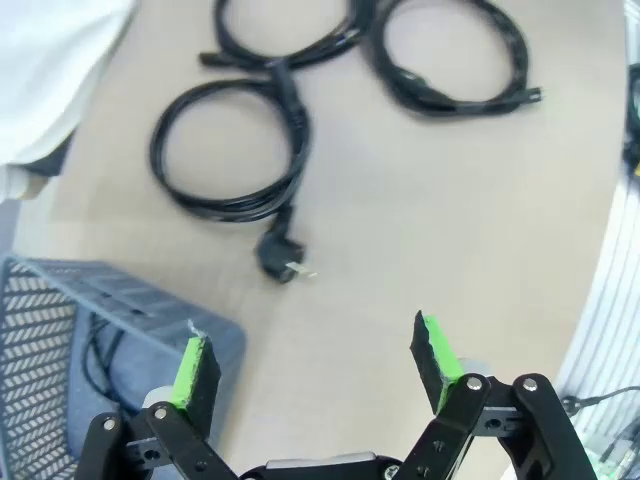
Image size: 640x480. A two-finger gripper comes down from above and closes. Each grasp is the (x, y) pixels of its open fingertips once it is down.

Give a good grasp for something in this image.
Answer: [[195, 227], [216, 186]]

